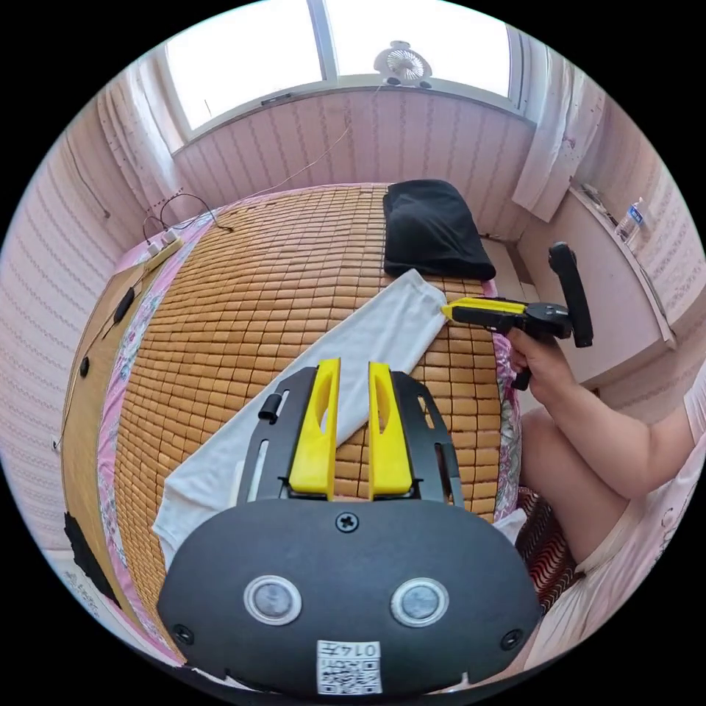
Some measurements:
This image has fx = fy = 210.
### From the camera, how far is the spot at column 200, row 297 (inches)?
about 16.5 in

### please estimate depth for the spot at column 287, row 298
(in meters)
about 0.380 m

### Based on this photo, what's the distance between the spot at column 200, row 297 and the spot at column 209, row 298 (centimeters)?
about 4.4 cm

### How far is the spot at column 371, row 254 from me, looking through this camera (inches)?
about 15.8 in

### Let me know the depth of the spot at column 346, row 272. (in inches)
about 15.2 in

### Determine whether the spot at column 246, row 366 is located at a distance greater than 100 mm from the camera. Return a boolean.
true

